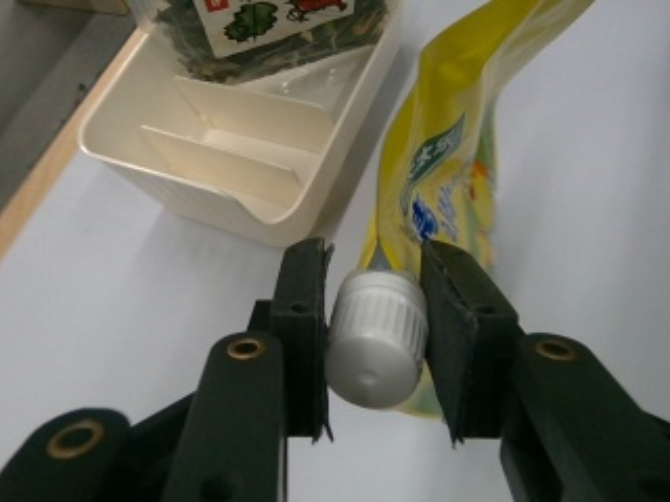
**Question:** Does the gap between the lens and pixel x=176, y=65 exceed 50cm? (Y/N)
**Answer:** N

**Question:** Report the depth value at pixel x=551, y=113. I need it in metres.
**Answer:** about 0.322m

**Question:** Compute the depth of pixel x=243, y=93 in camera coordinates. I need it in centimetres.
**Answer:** about 30.6cm

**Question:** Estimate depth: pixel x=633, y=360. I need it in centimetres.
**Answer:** about 24.9cm

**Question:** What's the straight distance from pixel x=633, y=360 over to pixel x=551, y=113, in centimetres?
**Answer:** about 17.4cm

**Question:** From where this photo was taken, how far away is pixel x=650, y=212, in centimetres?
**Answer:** about 28.0cm

